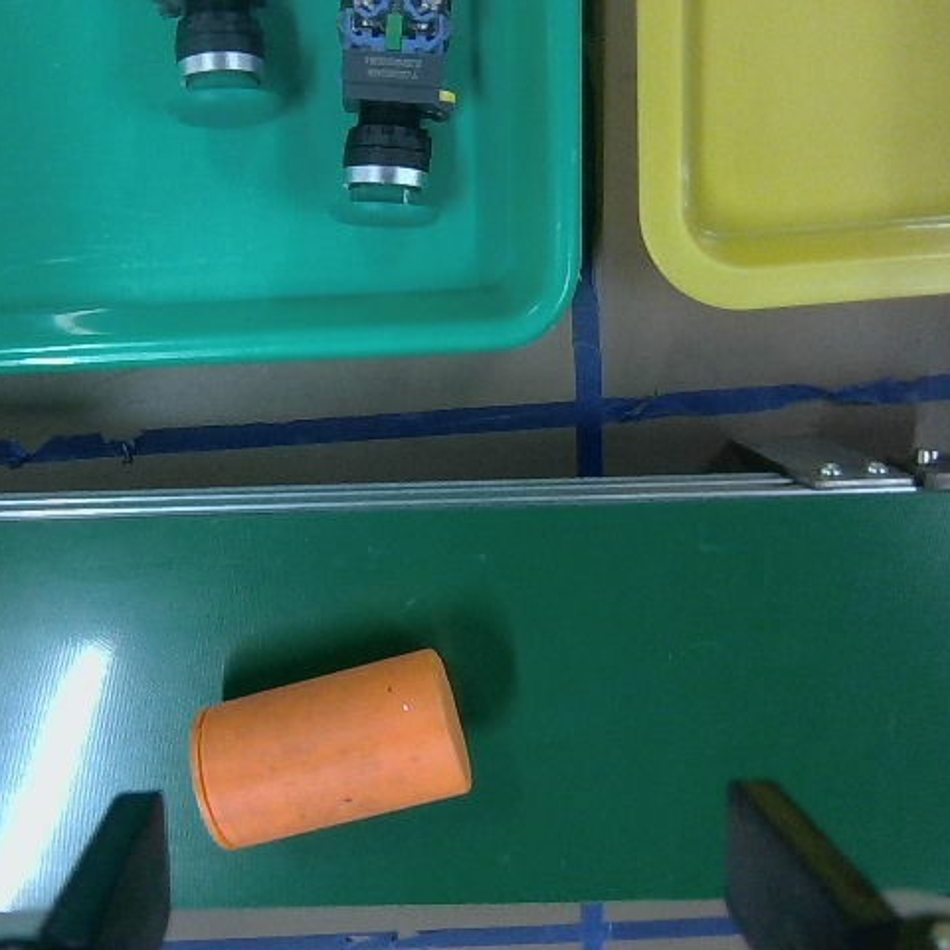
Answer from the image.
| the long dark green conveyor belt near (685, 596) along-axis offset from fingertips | 14.0 cm |
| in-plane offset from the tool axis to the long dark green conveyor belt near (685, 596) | 8.9 cm right; 0.3 cm up |
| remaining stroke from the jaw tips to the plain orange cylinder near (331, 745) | 11.7 cm |
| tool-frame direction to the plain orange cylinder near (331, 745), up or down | down |
